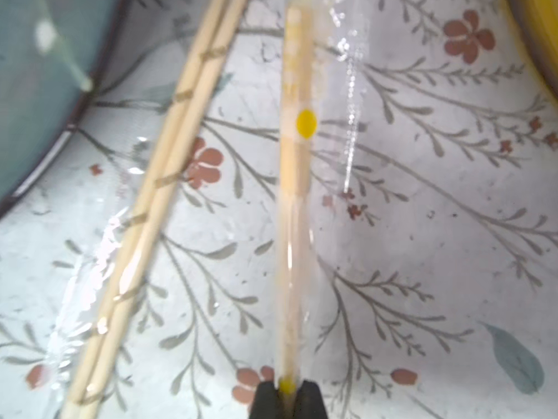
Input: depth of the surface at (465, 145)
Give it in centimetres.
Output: 11.1
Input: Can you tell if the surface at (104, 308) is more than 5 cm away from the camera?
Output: Yes.
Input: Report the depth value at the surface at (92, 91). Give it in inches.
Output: 3.6
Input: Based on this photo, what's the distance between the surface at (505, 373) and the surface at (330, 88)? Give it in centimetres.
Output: 10.2
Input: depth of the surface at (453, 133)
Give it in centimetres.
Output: 11.1
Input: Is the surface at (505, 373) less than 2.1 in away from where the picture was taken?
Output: No.
